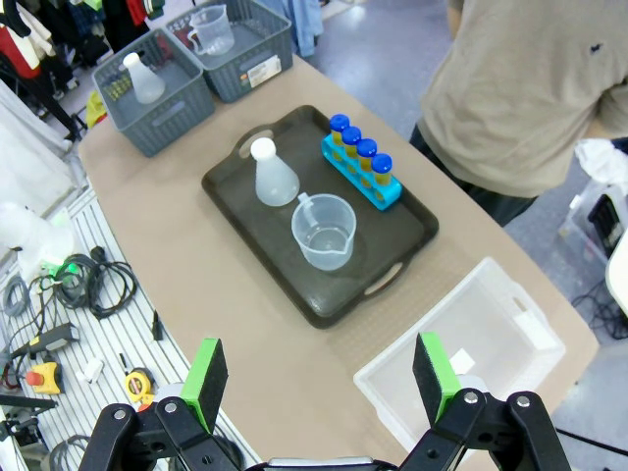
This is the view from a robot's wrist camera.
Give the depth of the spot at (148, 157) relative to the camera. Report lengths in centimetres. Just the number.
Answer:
74.5
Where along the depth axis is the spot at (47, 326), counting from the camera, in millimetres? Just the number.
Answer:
756
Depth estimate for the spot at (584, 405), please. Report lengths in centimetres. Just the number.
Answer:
119.4
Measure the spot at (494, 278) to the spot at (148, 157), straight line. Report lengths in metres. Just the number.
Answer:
0.751
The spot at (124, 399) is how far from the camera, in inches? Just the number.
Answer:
27.4
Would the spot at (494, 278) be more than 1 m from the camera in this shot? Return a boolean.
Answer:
False
